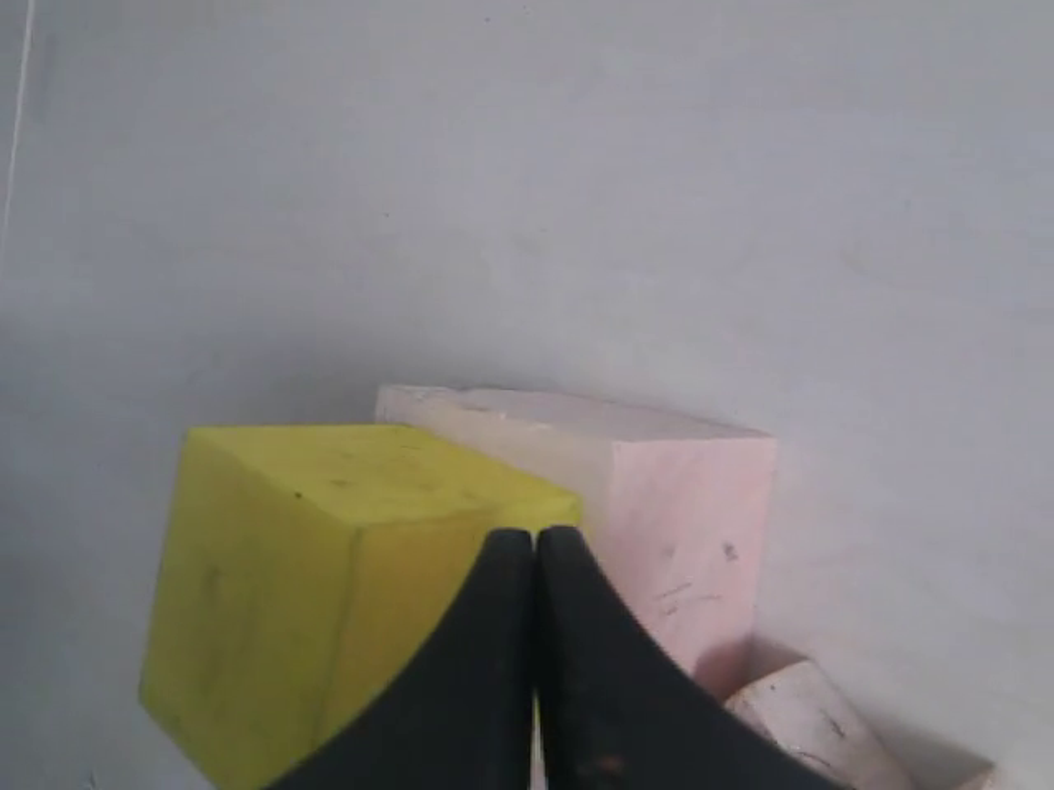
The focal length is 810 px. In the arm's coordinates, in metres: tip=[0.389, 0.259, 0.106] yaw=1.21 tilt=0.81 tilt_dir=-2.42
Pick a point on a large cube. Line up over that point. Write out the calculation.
Large cube: pixel (323, 543)
Going straight down, the gripper lands at: (850, 494)
Gap right in the image ~ -0.035 m
Gap up in the image ~ 0.003 m
Image right, in the arm's axes = (cos(yaw), sin(yaw)) = (cos(1.21), sin(1.21)) = (0.353, 0.936)
Image up, in the arm's axes = (-sin(yaw), cos(yaw)) = (-0.936, 0.353)
Move = gap right * image right + gap up * image up = -0.035 * (0.353, 0.936) + 0.003 * (-0.936, 0.353) = (-0.015, -0.032) m
New position = tip + move = (0.389, 0.259) + (-0.015, -0.032) = (0.374, 0.227) m
Distance to move = sqrt((-0.015)**2 + (-0.032)**2) = 0.035 m
Already lined up (within 0.02 m)? 0.035 >= 0.02, so no
